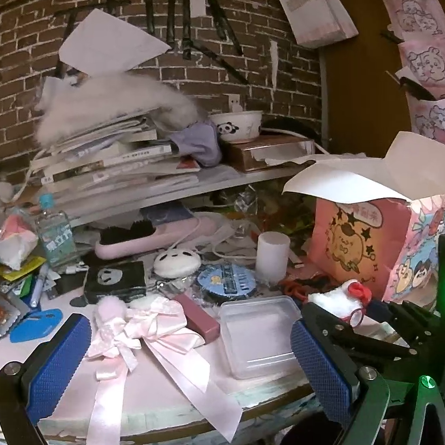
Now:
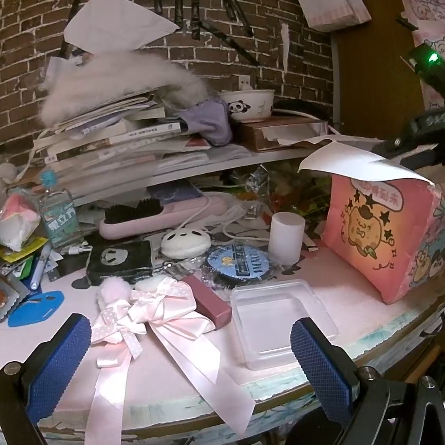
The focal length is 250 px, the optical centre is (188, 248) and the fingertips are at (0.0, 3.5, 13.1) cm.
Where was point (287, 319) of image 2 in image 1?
[274, 332]
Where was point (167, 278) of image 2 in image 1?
[159, 297]
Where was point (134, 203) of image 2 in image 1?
[128, 225]
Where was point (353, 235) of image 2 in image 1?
[337, 251]
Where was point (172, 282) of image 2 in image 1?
[164, 300]
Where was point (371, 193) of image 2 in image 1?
[352, 211]
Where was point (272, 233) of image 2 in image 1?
[258, 252]
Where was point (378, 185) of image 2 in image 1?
[359, 204]
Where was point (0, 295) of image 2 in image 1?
[1, 312]
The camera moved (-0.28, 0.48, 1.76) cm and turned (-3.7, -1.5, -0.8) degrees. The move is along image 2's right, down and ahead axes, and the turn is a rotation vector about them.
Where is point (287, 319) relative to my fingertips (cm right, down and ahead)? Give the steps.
Match in image 1: (274, 332)
Lens distortion: too large to triangulate
Depth ~ 20.7 cm
Right of the camera ~ 9.0 cm
Down from the camera ~ 6.5 cm
Offset = (right, down, depth) - fingertips = (9.0, 6.5, 20.7) - (0.0, 3.5, 13.1) = (9.0, 3.0, 7.6) cm
Between the fingers? no
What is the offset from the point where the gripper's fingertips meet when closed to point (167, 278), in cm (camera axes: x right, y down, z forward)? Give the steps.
Match in image 1: (159, 297)
Lens distortion: small
Without the rotation = (159, 297) rotated by (3.7, 1.5, 0.8) degrees = (165, 280)
Disparity in x = 165 - 167 = -2 px, too small to triangulate
Depth ~ 21.1 cm
Right of the camera = (x - centre x) * depth / focal length = (167 - 188) * 21.1 / 250 = -1.8 cm
Down from the camera = (y - centre y) * depth / focal length = (278 - 248) * 21.1 / 250 = 2.5 cm
Offset = (right, down, depth) - fingertips = (-1.8, 2.5, 21.1) - (0.0, 3.5, 13.1) = (-1.8, -1.0, 8.0) cm
Between the fingers? no
